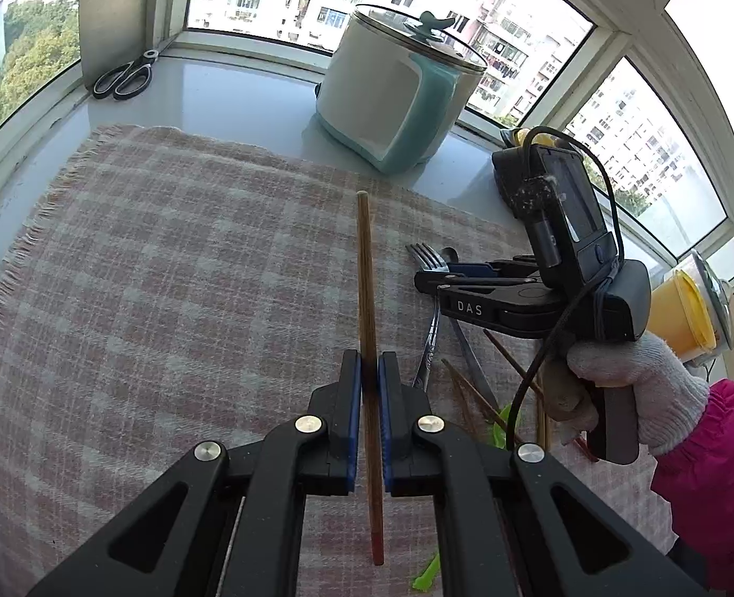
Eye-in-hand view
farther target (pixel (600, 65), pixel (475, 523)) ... Pixel (600, 65).
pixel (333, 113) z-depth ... 31.4cm.
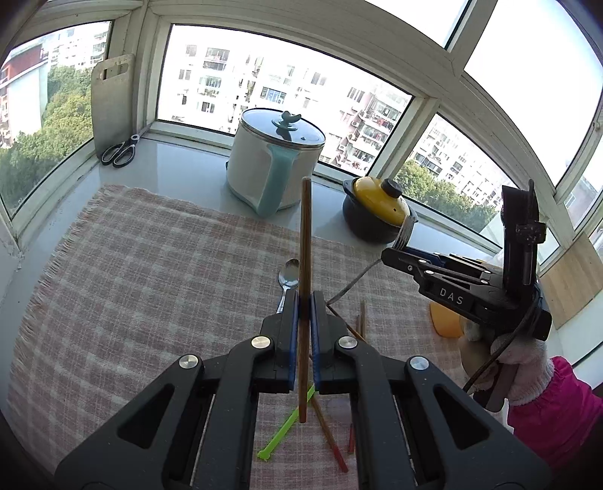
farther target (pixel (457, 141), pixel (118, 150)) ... Pixel (457, 141).
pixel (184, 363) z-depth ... 6.1cm.
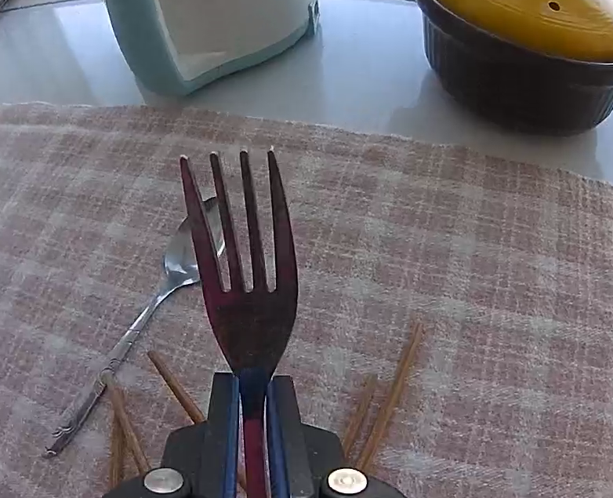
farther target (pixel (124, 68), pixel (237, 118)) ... Pixel (124, 68).
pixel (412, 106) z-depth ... 31.4cm.
